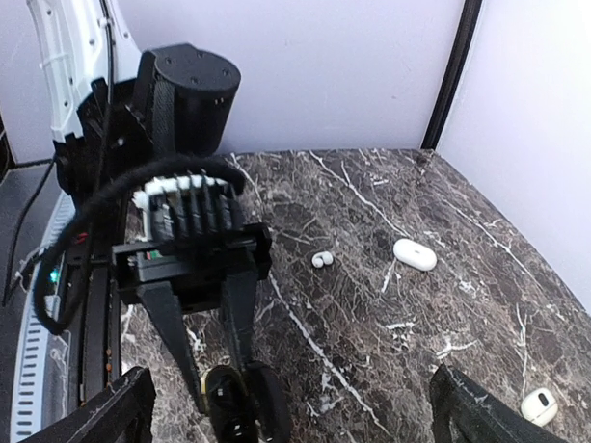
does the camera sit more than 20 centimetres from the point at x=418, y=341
yes
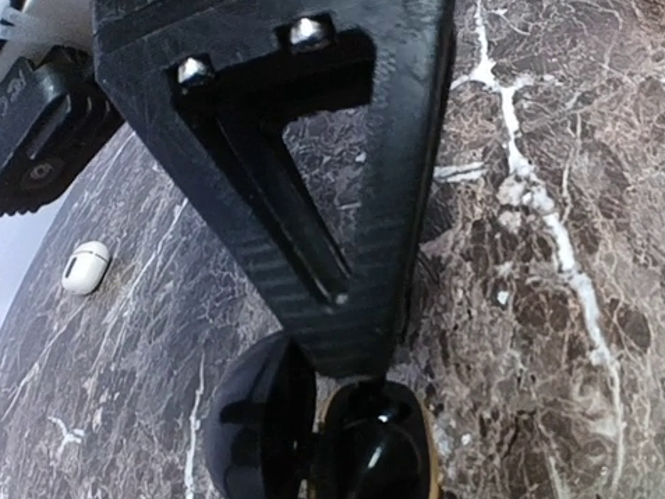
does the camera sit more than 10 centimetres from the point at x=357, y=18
no
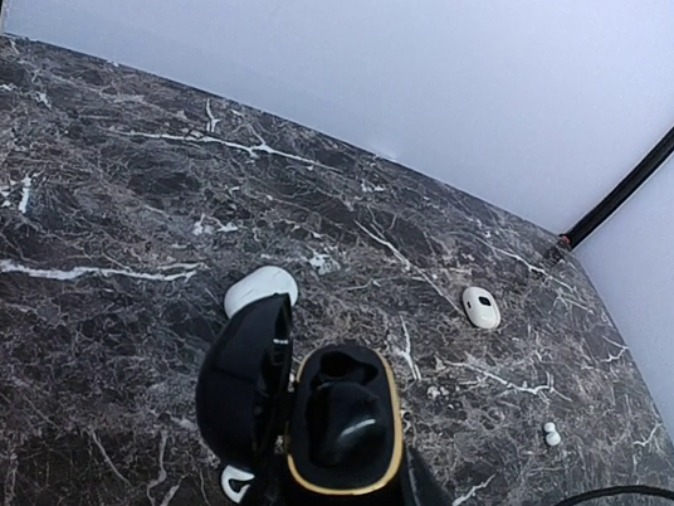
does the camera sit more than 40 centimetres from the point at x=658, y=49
yes
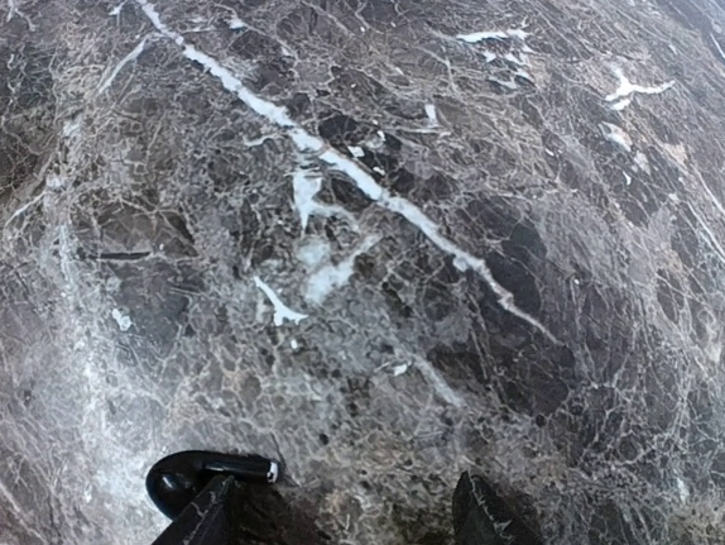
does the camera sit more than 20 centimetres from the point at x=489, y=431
no
